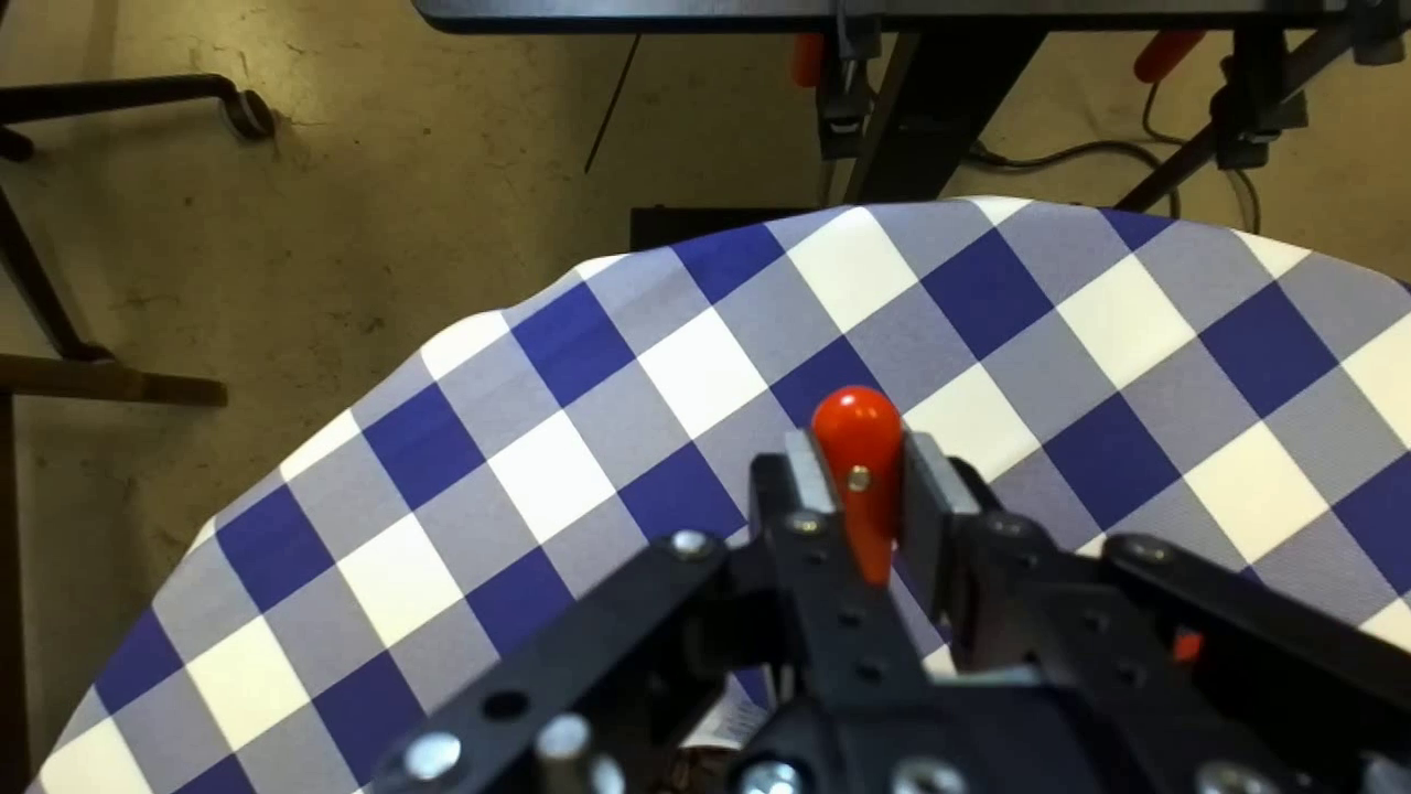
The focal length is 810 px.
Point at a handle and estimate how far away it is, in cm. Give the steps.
Position in the image: (860, 441)
Opposite edges: (843, 387), (895, 538)
Size in the image = √((895 − 843)² + (538 − 387)²) = 160 px
Physical size ≈ 3.3 cm
Depth = focal length × physical size / size in the image = 810 × 3.3 / 160 = 16.7 cm
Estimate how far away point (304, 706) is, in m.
0.362
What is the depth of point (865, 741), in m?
0.076
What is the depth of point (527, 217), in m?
1.167
